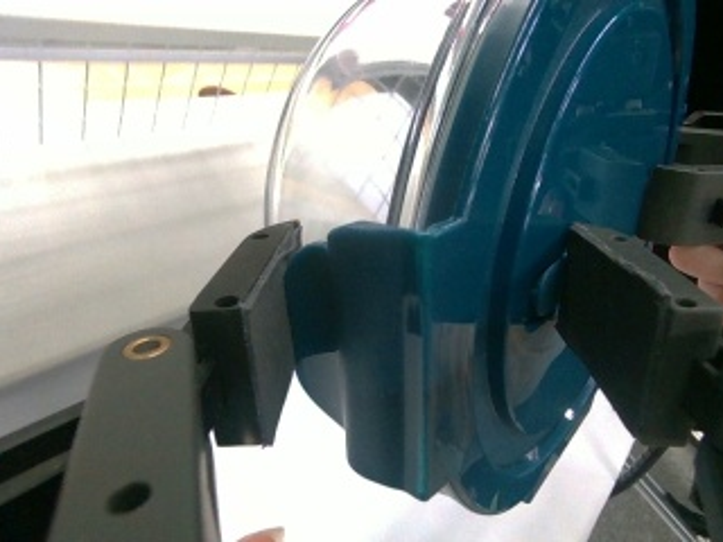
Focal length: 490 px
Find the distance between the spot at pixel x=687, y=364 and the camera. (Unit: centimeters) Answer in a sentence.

Measured from the camera, the spot at pixel x=687, y=364 is 7.7 cm away.

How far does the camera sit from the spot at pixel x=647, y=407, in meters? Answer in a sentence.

From the lens, the spot at pixel x=647, y=407 is about 0.081 m away.

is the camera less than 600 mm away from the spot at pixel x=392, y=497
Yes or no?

yes

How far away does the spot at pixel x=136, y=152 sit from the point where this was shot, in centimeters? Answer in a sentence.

The estimated depth of the spot at pixel x=136, y=152 from the camera is 39.3 cm.

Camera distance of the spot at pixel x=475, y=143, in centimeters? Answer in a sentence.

Relative to the camera, the spot at pixel x=475, y=143 sits at a depth of 8.5 cm.

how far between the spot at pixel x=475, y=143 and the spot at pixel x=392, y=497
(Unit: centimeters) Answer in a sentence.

The 3D distance between the spot at pixel x=475, y=143 and the spot at pixel x=392, y=497 comes to 28.6 cm.

